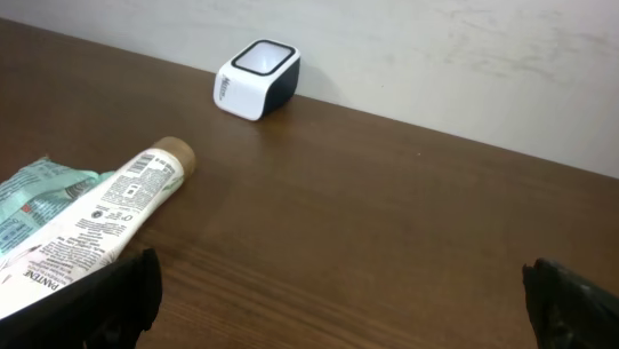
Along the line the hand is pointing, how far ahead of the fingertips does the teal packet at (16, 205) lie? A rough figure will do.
15 centimeters
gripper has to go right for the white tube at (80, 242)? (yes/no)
no
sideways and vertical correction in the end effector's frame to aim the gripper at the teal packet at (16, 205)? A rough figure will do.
24 centimeters left, 8 centimeters down
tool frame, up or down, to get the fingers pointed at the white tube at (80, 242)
down
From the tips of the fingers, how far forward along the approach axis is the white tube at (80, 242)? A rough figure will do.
14 centimeters
